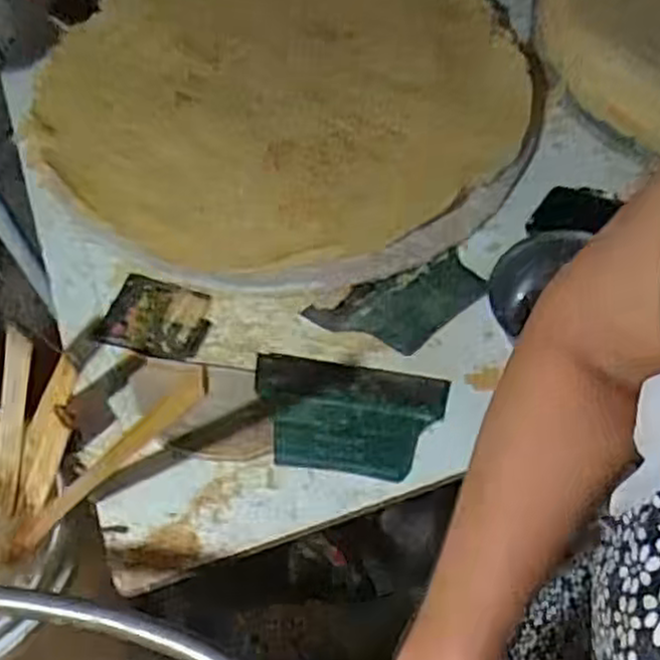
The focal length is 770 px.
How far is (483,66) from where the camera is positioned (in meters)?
1.08

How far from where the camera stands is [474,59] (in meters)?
1.08

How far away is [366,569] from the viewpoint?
1237 mm

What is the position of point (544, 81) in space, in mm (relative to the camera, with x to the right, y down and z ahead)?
(278, -319, 1008)

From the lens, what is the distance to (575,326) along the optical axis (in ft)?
1.27

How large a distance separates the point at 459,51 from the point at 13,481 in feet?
2.58

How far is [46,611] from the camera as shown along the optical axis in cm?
51.8

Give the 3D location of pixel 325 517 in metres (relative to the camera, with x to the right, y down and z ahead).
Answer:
(-0.004, 0.175, 0.705)

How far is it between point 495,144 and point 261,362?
0.46 m

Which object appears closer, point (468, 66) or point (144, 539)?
point (144, 539)

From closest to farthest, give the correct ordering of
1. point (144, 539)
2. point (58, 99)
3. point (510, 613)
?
point (510, 613)
point (144, 539)
point (58, 99)

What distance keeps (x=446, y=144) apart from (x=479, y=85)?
5.10 inches

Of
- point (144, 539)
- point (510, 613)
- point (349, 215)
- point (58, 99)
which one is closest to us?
point (510, 613)

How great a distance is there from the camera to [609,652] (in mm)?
293

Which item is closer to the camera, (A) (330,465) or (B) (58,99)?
(A) (330,465)

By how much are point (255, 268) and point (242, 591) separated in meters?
0.56

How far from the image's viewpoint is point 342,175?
3.037 ft

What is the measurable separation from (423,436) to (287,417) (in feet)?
0.44

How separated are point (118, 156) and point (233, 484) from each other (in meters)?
0.45

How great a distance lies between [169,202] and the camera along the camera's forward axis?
909mm

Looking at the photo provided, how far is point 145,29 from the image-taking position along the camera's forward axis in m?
1.03

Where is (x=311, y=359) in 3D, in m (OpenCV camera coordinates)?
(-0.020, 0.032, 0.817)

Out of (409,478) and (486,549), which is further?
(409,478)
